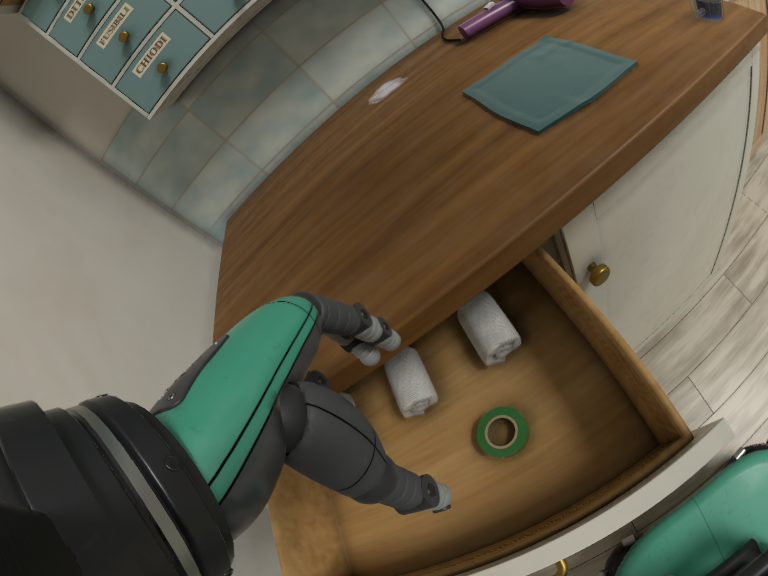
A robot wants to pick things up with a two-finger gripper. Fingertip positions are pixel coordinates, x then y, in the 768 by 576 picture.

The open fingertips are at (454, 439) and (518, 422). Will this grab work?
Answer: No

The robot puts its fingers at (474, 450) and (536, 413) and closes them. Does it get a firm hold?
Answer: Yes

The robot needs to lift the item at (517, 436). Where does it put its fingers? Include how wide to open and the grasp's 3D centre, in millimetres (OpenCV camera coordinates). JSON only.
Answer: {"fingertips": [[492, 464], [516, 400]], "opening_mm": 84, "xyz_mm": [146, 174, 358]}

